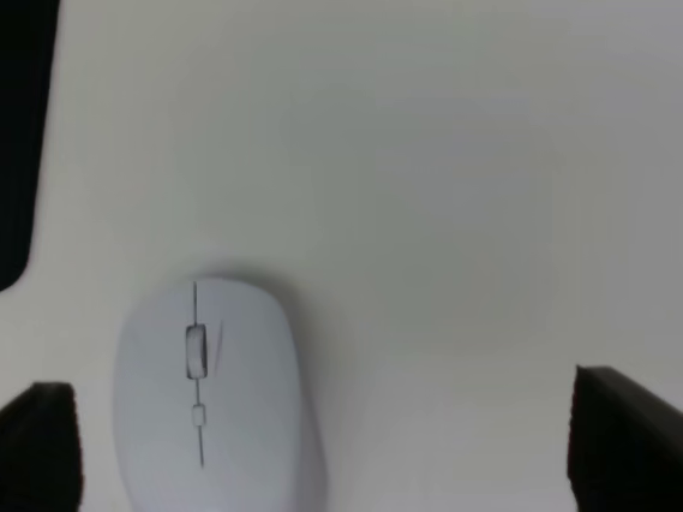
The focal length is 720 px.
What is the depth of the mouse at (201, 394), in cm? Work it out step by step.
Physical size ≈ 6.2 cm
Opposite edges: (113, 394), (305, 394)
Size in pixels = 305 − 113 = 192 px
Depth = focal length × physical size ÷ size in pixels = 720 × 6.2 ÷ 192 = 23.2 cm
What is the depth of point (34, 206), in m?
0.258
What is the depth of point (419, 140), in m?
0.240
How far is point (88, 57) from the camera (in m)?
0.255
